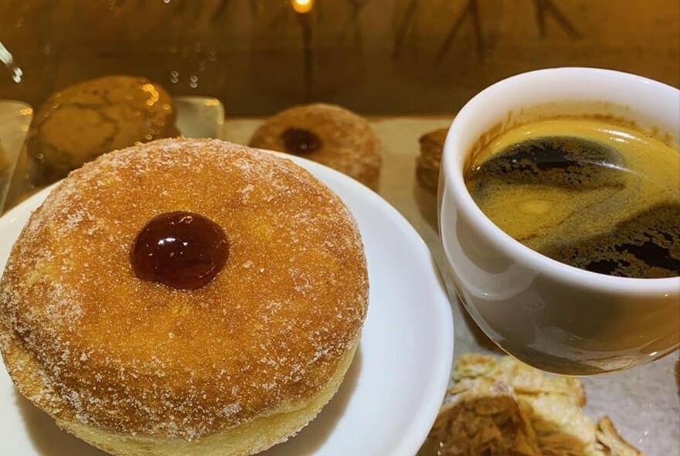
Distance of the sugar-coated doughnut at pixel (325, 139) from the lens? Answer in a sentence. It's roughly 75.5 centimetres from the lens.
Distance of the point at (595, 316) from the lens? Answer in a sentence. It's roughly 49.6 centimetres from the lens.
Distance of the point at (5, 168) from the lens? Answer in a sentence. It's roughly 72.4 centimetres from the lens.
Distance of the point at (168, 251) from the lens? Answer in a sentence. It's roughly 54.0 centimetres from the lens.
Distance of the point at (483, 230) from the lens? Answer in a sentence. It's roughly 50.5 centimetres from the lens.
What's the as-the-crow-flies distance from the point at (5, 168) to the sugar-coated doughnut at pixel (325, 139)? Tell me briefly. Just about 21.7 centimetres.
